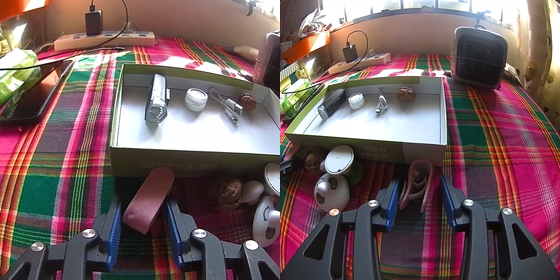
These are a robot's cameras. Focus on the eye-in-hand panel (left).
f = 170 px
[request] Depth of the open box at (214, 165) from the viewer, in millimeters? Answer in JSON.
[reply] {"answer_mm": 129}
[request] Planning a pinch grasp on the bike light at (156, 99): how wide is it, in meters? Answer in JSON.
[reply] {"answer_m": 0.02}
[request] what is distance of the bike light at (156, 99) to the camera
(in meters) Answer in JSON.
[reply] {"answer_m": 0.16}
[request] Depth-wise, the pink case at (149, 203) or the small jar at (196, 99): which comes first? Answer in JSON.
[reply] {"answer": "pink case"}
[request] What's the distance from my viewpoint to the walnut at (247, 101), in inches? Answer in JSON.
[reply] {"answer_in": 8}
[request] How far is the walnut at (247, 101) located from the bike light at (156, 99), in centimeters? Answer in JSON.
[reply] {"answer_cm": 14}
